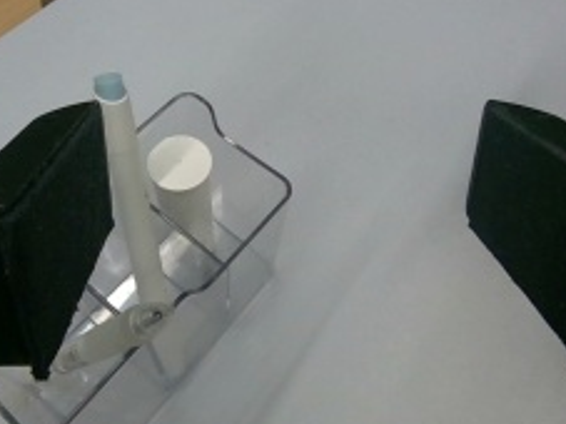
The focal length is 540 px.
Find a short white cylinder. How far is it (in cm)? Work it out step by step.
Pixel: (180, 155)
Edge pixels: (178, 135), (182, 227)
Size in the image = √((182 − 178)² + (227 − 135)²) = 92 px
Real size ≈ 4.0 cm
Distance = focal length × real size / size in the image = 540 × 4.0 / 92 = 23.5 cm
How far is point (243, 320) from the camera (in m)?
0.280
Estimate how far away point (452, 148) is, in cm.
34.3
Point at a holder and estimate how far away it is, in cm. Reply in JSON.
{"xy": [95, 405], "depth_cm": 17.3}
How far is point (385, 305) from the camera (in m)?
0.286
